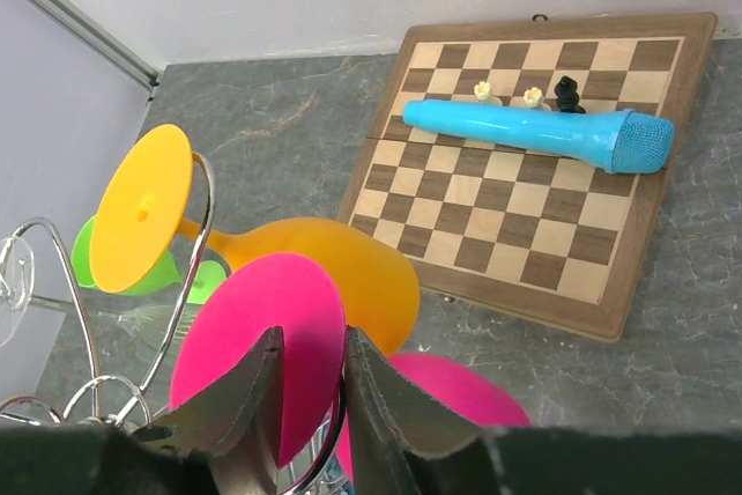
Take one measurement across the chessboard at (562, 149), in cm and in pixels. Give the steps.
Physical size ≈ 29.3 cm
Edge pixels: (384, 93), (666, 182)
Size in pixels = sqrt((666 - 384)^2 + (182 - 93)^2) = 296 px
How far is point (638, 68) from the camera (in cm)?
42.9
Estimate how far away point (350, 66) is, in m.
0.633
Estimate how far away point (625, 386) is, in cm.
39.0
